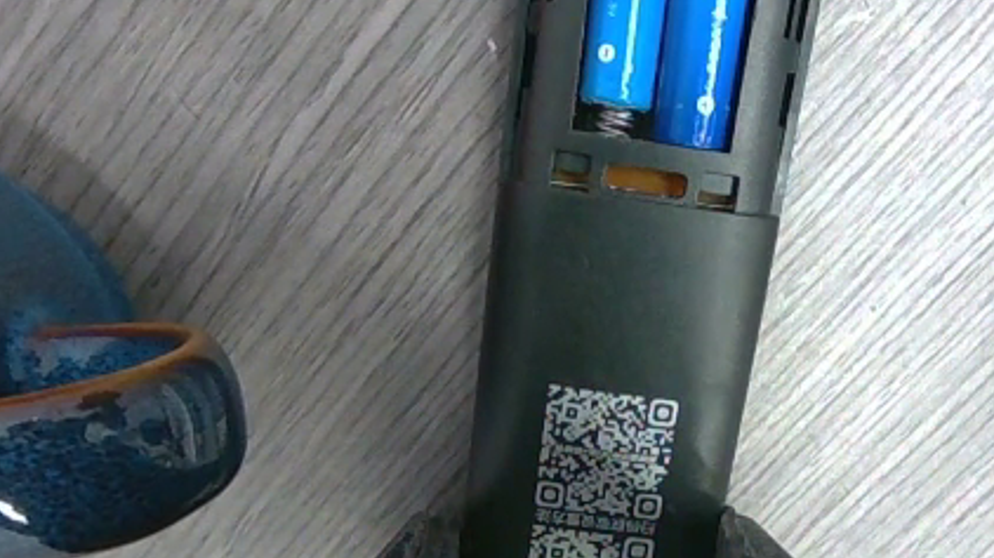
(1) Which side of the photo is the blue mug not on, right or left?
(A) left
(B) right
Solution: B
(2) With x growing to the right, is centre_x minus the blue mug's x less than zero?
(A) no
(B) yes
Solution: A
